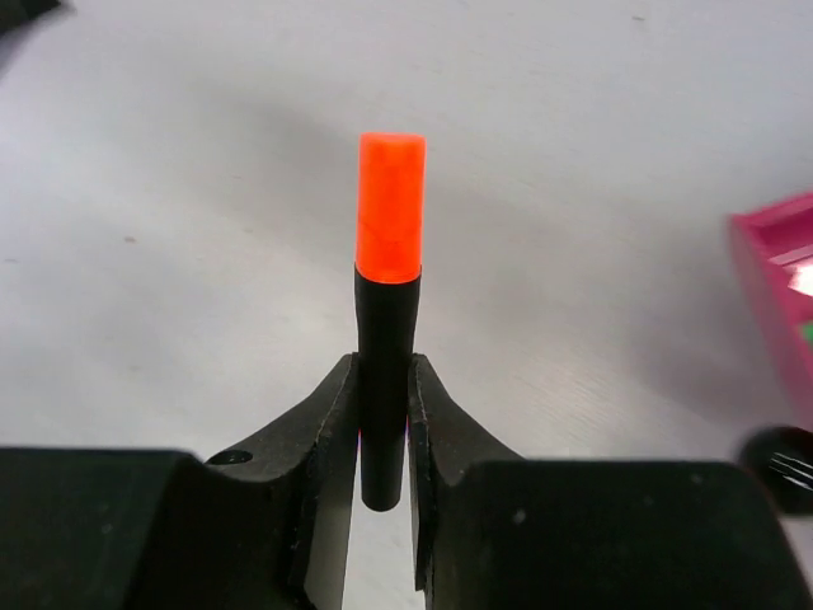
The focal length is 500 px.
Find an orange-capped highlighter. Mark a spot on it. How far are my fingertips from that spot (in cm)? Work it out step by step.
Where the fingertips would meet: pixel (385, 368), depth ≈ 14.9 cm
Orange-capped highlighter: pixel (390, 158), depth ≈ 10.6 cm
Ahead = object depth - fingertip depth = 10.6 - 14.9 = -4.3 cm
Right of the fingertips ≈ 0.3 cm
Down from the fingertips ≈ -4.9 cm
Straight-line distance = sqrt(ahead^2 + right^2 + down^2) = sqrt((-4.3)^2 + 0.3^2 + (-4.9)^2) = 6.5 cm
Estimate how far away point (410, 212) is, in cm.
11.1
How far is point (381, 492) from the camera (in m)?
0.141
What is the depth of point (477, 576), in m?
0.037
